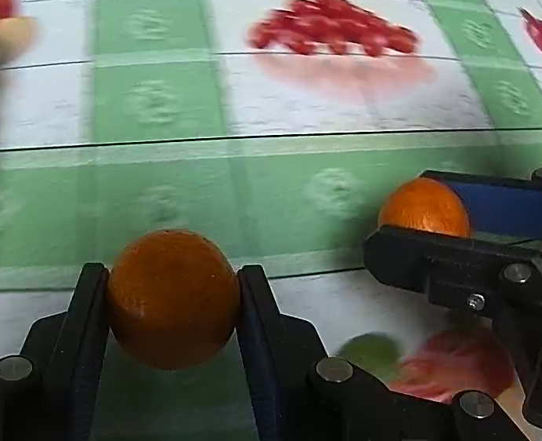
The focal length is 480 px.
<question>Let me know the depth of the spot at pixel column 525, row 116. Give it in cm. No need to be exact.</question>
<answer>24 centimetres.</answer>
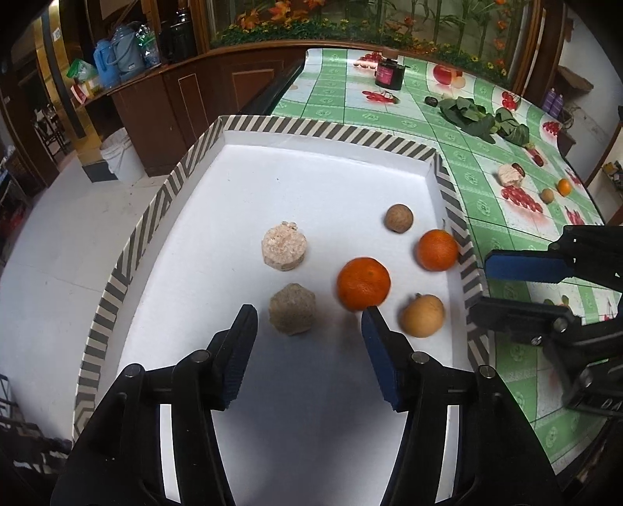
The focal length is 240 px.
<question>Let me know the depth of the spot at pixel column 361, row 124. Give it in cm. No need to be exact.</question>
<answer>29 centimetres.</answer>
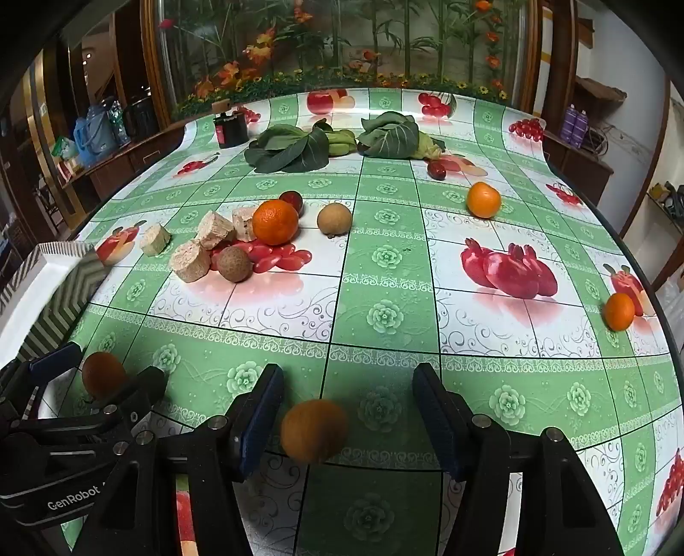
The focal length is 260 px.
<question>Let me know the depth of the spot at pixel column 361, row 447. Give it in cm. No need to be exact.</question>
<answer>10 centimetres.</answer>
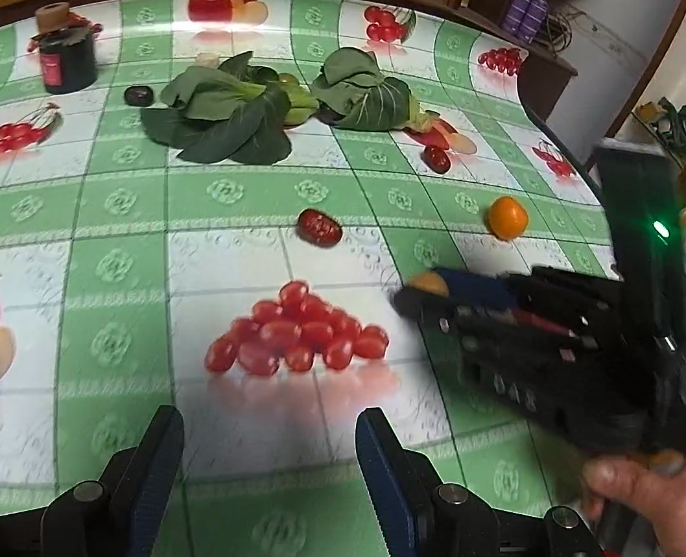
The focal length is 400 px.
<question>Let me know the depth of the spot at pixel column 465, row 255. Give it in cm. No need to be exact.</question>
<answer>28 centimetres.</answer>
